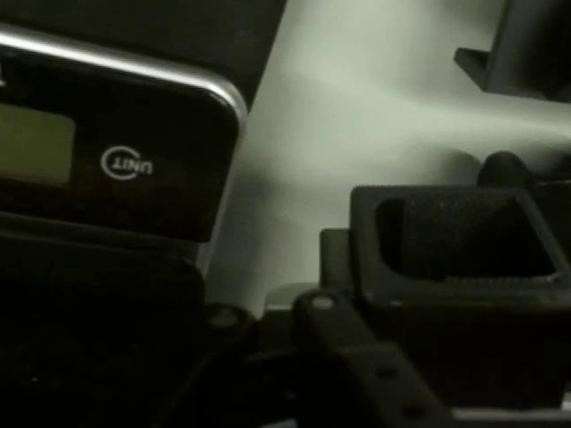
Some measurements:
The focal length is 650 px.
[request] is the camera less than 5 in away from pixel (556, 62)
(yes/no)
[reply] No
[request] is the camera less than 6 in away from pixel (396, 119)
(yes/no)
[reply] No
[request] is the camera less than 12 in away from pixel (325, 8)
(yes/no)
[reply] Yes
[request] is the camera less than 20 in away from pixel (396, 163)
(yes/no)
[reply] Yes
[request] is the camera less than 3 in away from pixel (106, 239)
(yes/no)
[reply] No
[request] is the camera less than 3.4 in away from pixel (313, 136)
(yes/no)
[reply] No
